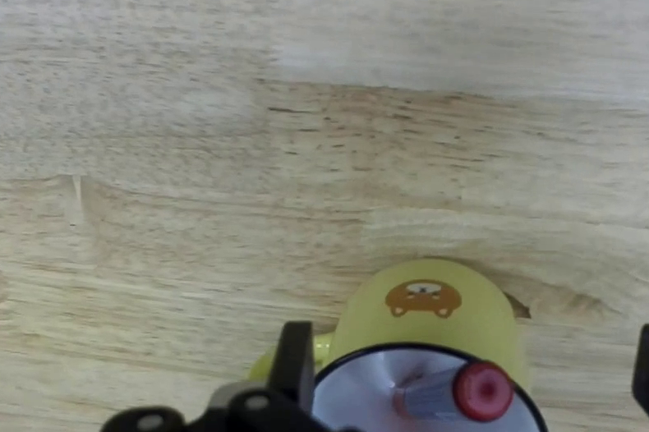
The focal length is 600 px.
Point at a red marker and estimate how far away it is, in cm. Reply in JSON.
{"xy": [456, 394], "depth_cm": 18.6}
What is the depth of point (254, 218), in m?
0.294
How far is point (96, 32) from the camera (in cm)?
26.4
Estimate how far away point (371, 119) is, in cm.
26.3
